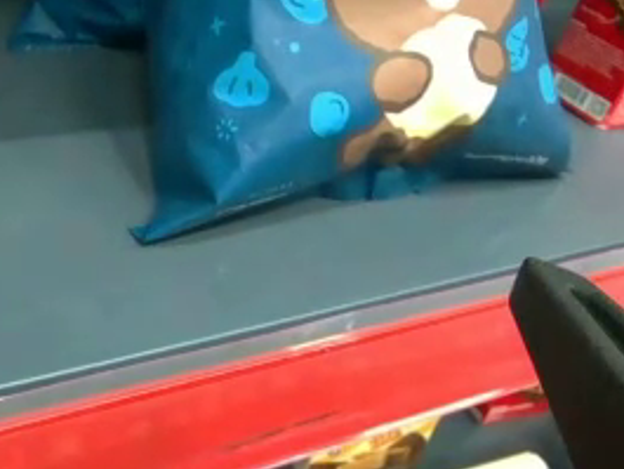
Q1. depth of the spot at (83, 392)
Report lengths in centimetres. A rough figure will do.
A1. 21 cm

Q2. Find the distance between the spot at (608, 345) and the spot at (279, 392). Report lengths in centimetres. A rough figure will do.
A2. 15 cm

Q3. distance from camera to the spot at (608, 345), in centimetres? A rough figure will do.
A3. 11 cm

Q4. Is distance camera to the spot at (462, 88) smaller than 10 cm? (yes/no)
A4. no

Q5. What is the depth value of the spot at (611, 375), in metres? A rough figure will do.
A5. 0.10 m

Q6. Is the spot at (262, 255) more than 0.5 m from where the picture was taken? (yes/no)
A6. no

